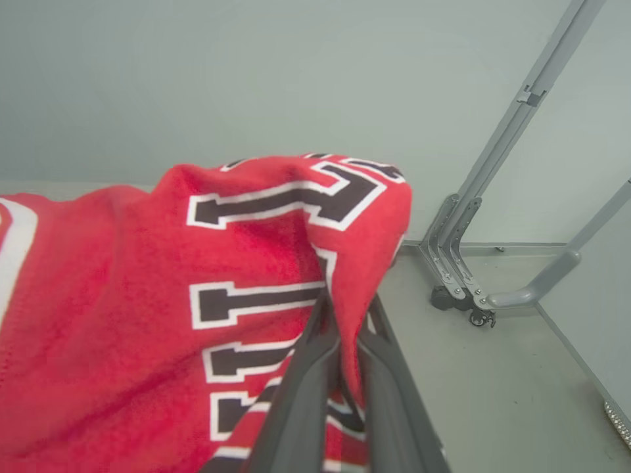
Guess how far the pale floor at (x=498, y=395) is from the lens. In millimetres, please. 641 millimetres
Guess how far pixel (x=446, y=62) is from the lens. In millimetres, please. 572 millimetres
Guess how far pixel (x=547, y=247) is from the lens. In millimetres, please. 1042 millimetres
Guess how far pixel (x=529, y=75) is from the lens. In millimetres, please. 605 millimetres
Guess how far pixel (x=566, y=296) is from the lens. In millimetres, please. 659 millimetres
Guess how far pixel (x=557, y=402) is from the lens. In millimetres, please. 655 millimetres
